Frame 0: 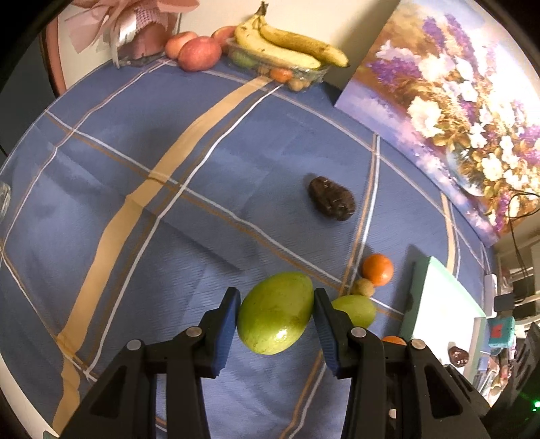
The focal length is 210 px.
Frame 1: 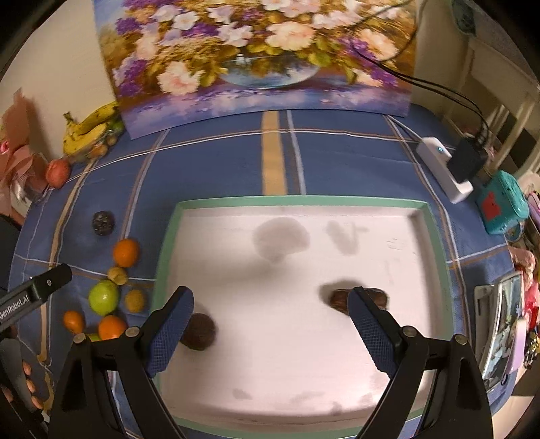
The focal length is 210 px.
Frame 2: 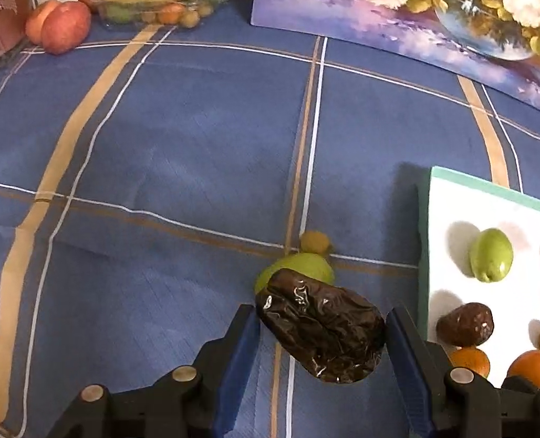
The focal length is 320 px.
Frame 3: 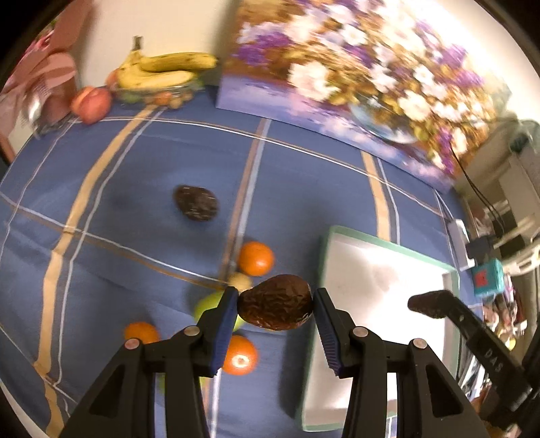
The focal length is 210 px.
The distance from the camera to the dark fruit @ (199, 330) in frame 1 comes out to 6.0 in.
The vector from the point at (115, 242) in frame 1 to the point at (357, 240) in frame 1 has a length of 12.2 in.
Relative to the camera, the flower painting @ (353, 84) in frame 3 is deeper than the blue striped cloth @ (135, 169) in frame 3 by 1.4 in.
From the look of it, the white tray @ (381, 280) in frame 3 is 9.8 in from the camera.
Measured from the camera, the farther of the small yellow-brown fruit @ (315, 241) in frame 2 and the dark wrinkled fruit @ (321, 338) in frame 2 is the small yellow-brown fruit.
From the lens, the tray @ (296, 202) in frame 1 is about 8.2 in away.
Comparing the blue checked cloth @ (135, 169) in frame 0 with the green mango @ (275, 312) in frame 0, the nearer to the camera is the green mango.
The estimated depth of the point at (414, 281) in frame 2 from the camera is 9.0 in.
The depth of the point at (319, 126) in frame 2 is 11.3 in.
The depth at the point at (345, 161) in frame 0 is 10.1 in.
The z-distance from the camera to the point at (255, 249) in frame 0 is 7.4 in.
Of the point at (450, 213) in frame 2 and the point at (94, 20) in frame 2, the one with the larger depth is the point at (94, 20) in frame 2.
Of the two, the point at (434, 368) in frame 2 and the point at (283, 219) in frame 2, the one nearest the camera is the point at (434, 368) in frame 2.
